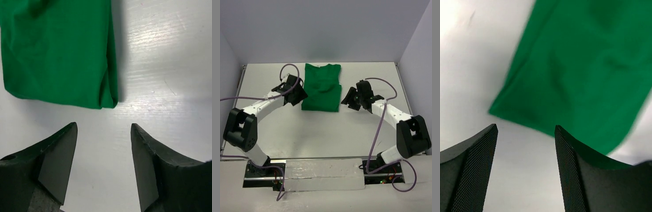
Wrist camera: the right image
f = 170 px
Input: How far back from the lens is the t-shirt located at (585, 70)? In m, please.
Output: about 0.258m
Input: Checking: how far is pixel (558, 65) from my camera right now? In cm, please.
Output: about 23.5cm
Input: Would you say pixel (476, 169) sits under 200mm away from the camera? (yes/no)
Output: yes
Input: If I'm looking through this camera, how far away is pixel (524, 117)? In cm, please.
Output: about 23.6cm
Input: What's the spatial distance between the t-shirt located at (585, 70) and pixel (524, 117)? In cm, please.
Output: about 11.2cm
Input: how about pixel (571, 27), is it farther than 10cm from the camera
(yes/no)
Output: yes
